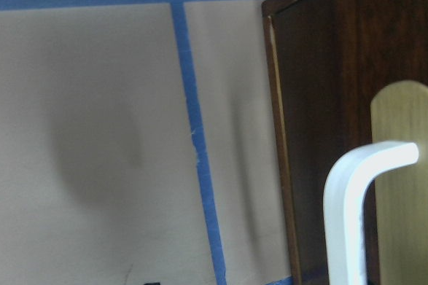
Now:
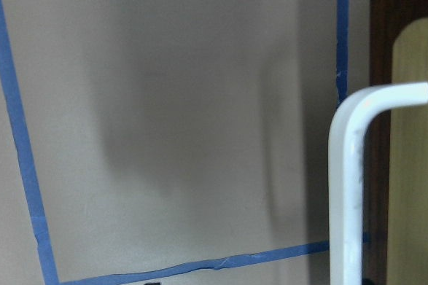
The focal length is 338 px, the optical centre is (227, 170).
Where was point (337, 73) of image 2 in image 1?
[192, 132]
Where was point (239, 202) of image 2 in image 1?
[97, 284]
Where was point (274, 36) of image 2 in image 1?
[111, 99]
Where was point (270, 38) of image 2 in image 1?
[106, 102]
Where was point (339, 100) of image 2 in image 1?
[198, 158]
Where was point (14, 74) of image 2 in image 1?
out of view
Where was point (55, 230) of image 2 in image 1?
out of view
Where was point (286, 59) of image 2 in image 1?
[130, 122]
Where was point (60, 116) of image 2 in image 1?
out of view
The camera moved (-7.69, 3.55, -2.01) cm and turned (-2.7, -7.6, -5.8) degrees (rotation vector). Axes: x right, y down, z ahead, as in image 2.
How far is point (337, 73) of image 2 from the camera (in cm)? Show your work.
Match in image 1: (192, 132)
Lens distortion: small
Corrected for the turn = (192, 132) rotated by (2.7, 7.6, 5.8) degrees = (242, 115)
Parallax in x = 242 - 337 = -95 px
Pixels from centre = 242 - 227 = 15 px
Depth = (focal length · move right - pixels from centre · move ahead) / parallax = (338 · (-7.69) - 15 · (-2.01)) / (-95) = (-2599.22 - (-30.15)) / (-95) = -2569.07 / (-95) = 27.0 cm
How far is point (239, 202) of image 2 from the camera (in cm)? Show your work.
Match in image 1: (97, 284)
Lens distortion: small
Corrected for the turn = (97, 284) rotated by (2.7, 7.6, 5.8) degrees = (138, 251)
Parallax in x = 138 - 239 = -101 px
Pixels from centre = 138 - 227 = -89 px
Depth = (focal length · move right - pixels from centre · move ahead) / parallax = (338 · (-7.69) - (-89) · (-2.01)) / (-101) = (-2599.22 - 178.89) / (-101) = -2778.11 / (-101) = 27.5 cm
